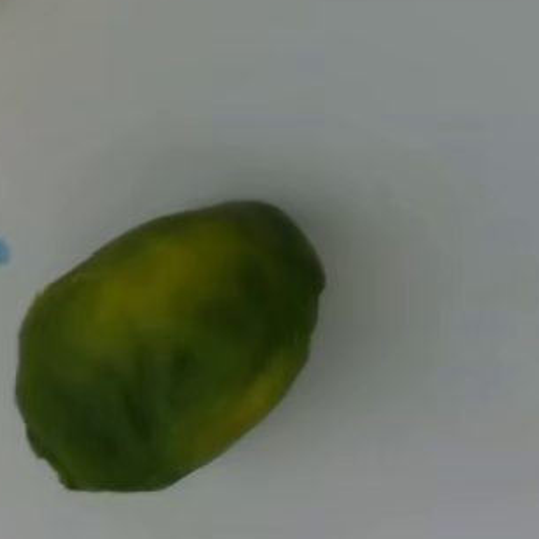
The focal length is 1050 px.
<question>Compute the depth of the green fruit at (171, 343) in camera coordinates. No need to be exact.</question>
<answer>It's about 25 cm away.</answer>
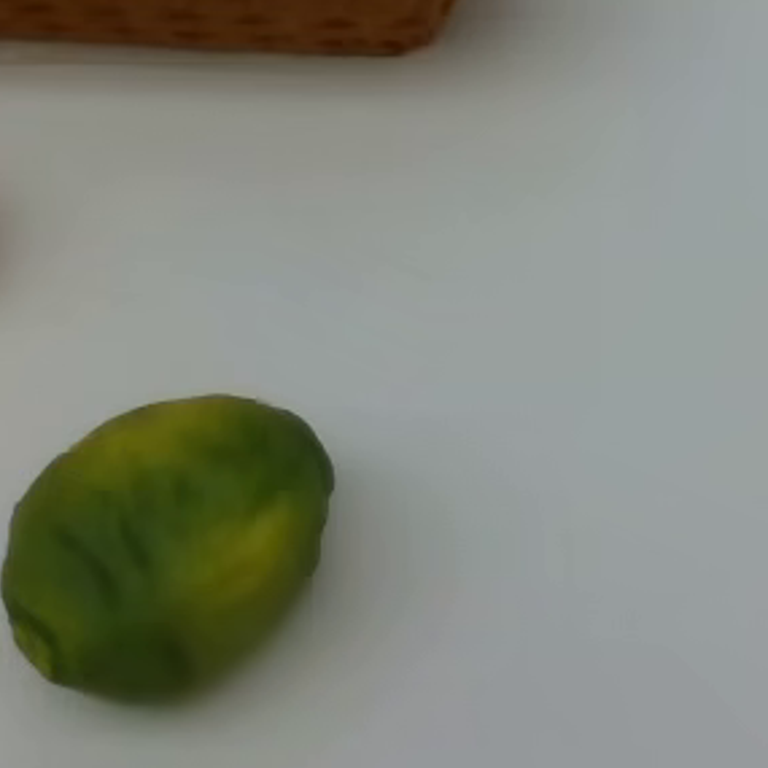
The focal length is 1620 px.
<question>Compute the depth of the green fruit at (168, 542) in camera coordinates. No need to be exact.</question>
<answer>It's about 36 cm away.</answer>
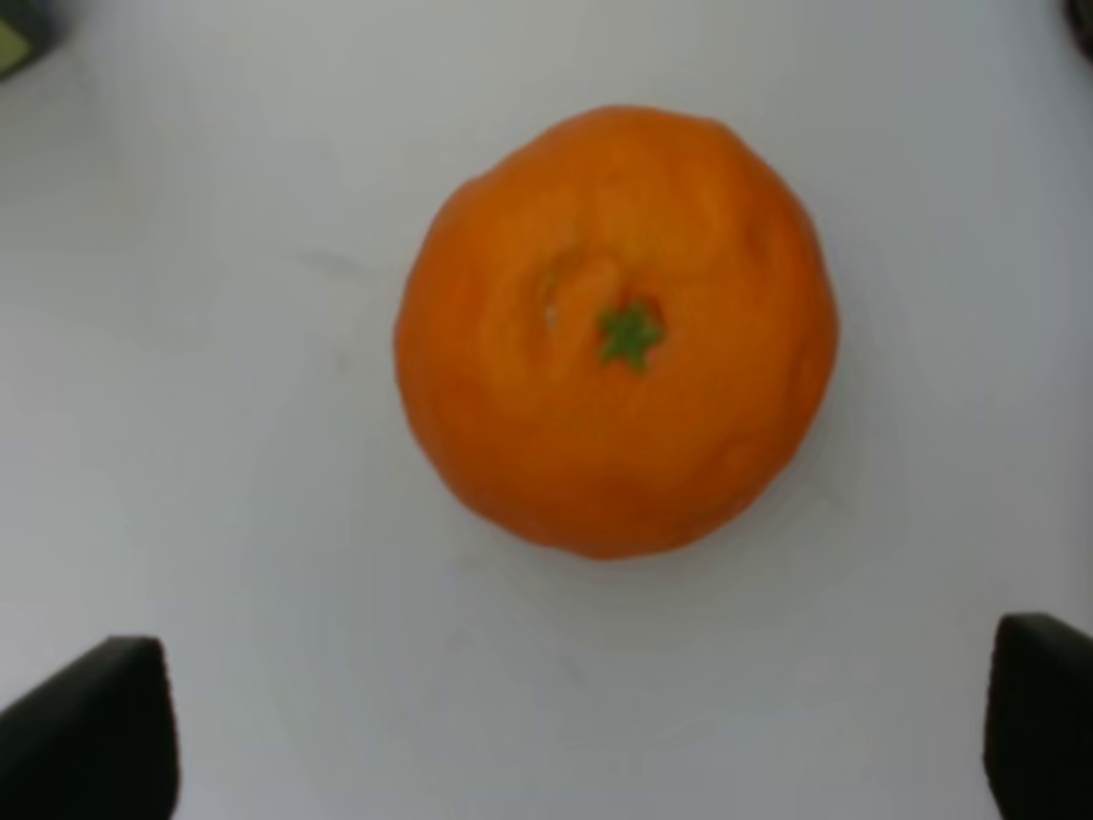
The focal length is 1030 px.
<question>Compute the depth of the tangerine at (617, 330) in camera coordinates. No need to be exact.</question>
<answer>It's about 15 cm away.</answer>
